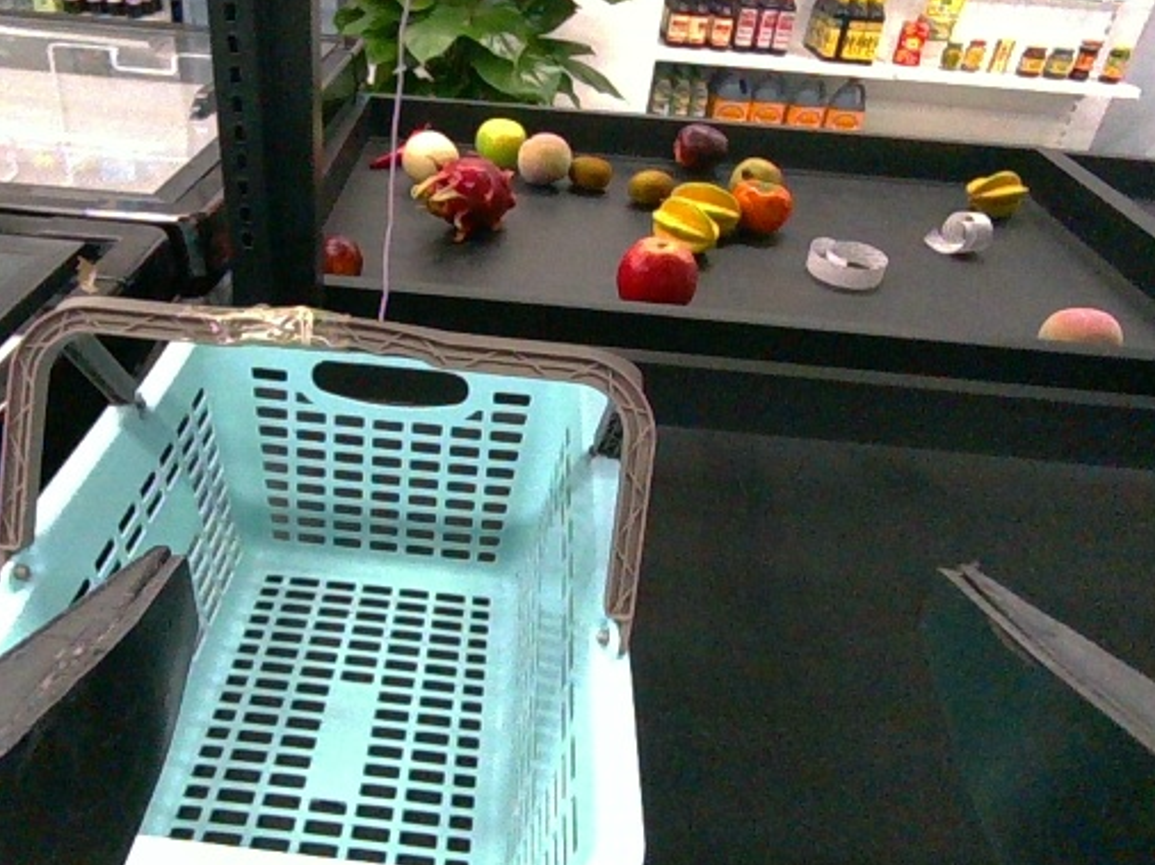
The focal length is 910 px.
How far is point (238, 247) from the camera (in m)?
0.865
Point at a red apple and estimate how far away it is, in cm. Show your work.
Pixel: (658, 272)
Edge pixels: (620, 266), (697, 272)
Size in pixels = √((697 - 620)² + (272 - 266)²) = 77 px
True size ≈ 9.1 cm
Distance from the camera = focal length × true size / size in pixels = 910 × 9.1 / 77 = 107.5 cm
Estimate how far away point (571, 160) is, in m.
1.440
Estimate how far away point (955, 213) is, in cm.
147.7
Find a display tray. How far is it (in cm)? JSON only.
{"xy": [1099, 256], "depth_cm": 135.6}
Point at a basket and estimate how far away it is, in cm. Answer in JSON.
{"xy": [405, 507], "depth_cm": 67.7}
